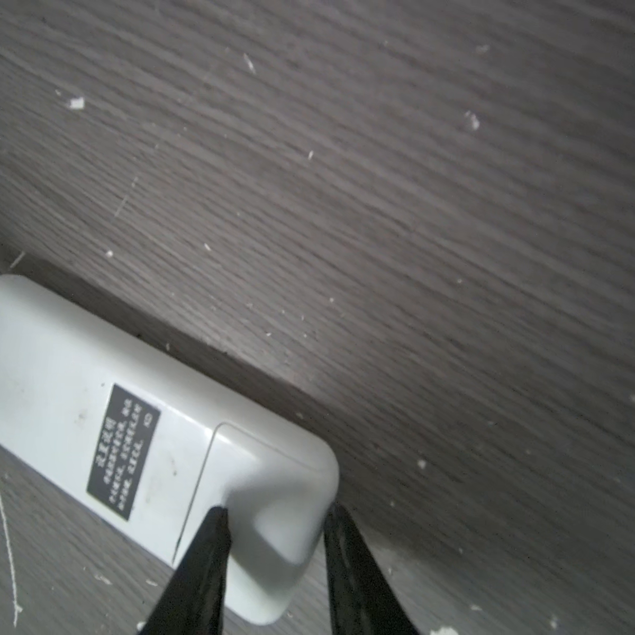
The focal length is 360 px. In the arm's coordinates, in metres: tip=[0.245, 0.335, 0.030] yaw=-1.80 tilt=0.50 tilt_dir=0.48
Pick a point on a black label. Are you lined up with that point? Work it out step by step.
Black label: pixel (130, 415)
Going straight down, the gripper lands at: (276, 525)
Offset right in the picture ≈ -0.043 m
Offset up in the picture ≈ 0.024 m
Picture right, in the arm's axes = (cos(yaw), sin(yaw)) = (cos(-1.80), sin(-1.80)) = (-0.227, -0.974)
Picture up, in the arm's axes = (-sin(yaw), cos(yaw)) = (0.974, -0.227)
Move = offset right × picture right + offset up × picture up = -0.043 × (-0.227, -0.974) + 0.024 × (0.974, -0.227) = (0.033, 0.036) m
New position = tip + move = (0.245, 0.335) + (0.033, 0.036) = (0.278, 0.371) m
Length of the move = √(0.033² + 0.036²) = 0.049 m
Lined up (within 0.02 m)? 0.049 ≥ 0.02, so no
